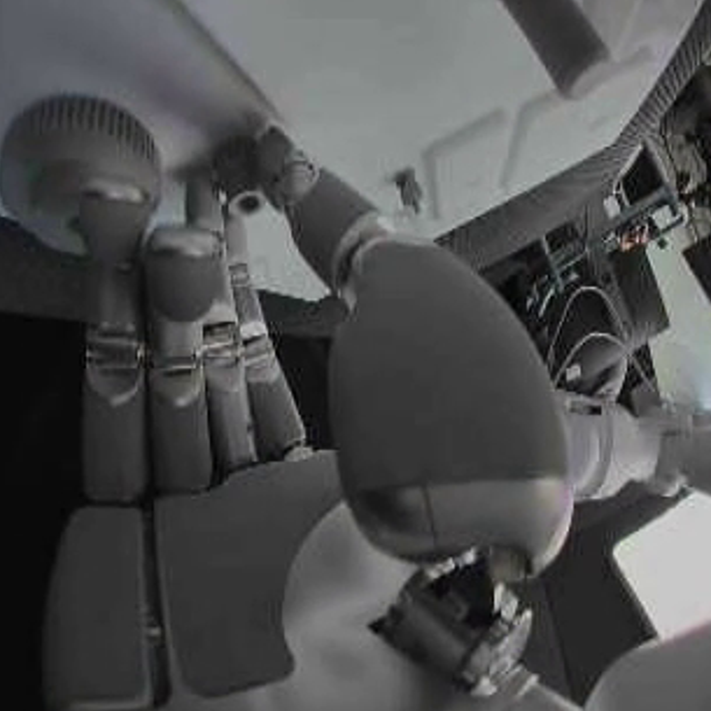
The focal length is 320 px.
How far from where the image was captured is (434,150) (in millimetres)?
156

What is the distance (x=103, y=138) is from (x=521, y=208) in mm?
419

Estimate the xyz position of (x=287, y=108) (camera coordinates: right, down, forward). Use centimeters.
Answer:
(-2.1, -6.3, 8.6)

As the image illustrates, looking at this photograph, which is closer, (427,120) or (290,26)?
(290,26)

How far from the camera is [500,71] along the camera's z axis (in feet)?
0.35

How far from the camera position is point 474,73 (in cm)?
10.4

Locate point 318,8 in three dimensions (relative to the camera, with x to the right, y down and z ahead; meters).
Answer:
(-0.007, -0.068, 0.057)

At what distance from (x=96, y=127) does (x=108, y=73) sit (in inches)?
0.53

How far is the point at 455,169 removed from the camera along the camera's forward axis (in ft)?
0.58

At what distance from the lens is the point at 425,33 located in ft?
0.25

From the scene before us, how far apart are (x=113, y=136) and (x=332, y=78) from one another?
0.07 m

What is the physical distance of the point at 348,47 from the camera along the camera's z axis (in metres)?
0.07

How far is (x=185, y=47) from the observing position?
0.06 meters

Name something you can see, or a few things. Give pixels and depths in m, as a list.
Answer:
- round ridged knob (82, 157): 0.058 m
- dark cylinder (546, 17): 0.050 m

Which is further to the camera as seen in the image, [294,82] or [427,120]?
[427,120]

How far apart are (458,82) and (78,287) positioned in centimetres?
23.7

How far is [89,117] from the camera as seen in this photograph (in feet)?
0.19
